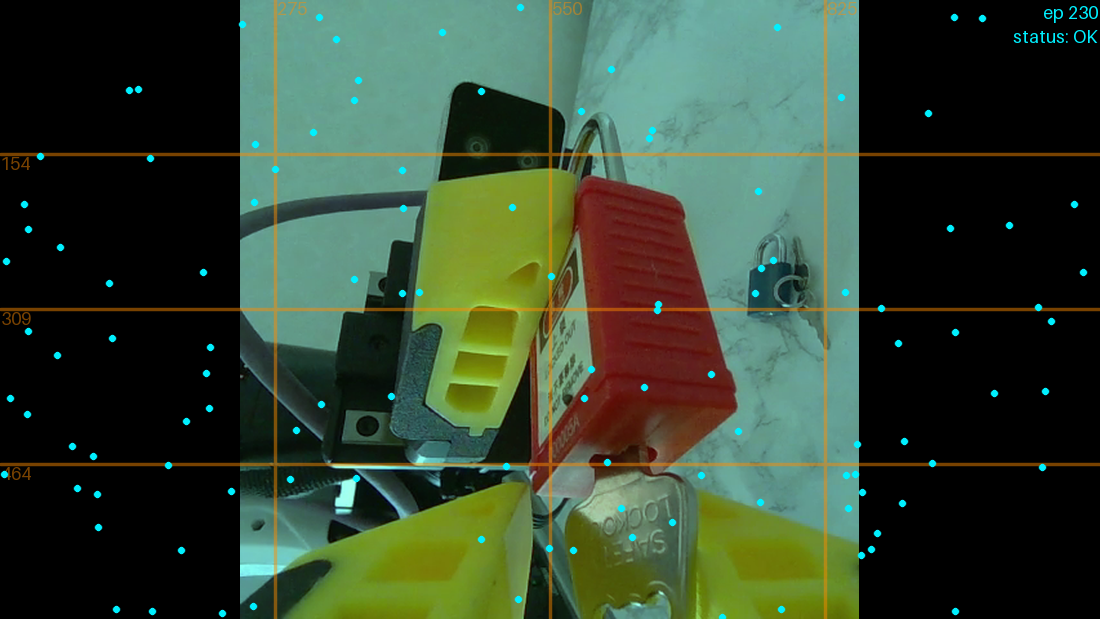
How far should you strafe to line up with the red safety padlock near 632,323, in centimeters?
0.5 cm to the right

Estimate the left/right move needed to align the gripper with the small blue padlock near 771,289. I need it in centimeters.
8.4 cm to the right

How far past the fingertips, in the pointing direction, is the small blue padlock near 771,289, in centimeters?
15.9 cm

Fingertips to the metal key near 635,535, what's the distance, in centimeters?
1.9 cm

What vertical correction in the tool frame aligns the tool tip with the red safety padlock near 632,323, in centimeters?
4.0 cm up

